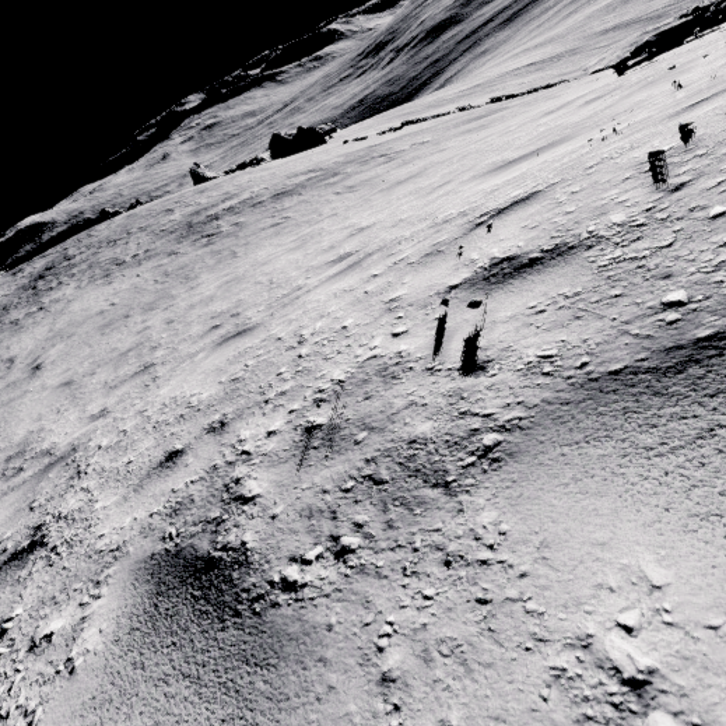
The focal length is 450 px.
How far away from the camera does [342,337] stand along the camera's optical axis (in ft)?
9.27

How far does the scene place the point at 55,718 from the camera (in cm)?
144

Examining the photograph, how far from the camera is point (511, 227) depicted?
270cm

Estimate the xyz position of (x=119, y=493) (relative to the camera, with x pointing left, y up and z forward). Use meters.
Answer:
(1.62, -0.86, 2.86)

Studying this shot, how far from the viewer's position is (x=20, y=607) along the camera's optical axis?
2287mm

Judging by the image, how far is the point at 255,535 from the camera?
165 cm

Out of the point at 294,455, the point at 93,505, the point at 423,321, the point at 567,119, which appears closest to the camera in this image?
the point at 294,455

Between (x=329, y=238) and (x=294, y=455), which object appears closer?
(x=294, y=455)

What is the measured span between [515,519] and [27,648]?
2.23 m

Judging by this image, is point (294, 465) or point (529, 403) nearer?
point (529, 403)

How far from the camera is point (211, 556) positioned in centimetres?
169

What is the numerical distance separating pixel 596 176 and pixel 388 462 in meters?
2.09

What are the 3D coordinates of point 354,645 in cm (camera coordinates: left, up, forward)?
(2, -68, 107)

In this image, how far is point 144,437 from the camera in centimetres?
361

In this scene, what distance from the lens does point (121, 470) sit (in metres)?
3.24

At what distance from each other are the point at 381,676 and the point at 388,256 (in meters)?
3.64

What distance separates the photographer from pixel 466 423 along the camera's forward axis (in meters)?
1.51

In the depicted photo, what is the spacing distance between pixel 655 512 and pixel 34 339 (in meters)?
21.0

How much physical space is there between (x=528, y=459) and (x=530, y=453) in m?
0.02

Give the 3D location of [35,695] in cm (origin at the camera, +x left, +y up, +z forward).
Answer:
(123, -125, 159)

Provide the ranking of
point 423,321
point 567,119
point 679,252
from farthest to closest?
point 567,119
point 423,321
point 679,252

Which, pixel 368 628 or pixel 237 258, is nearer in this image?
pixel 368 628

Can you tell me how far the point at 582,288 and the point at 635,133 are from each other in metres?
2.06
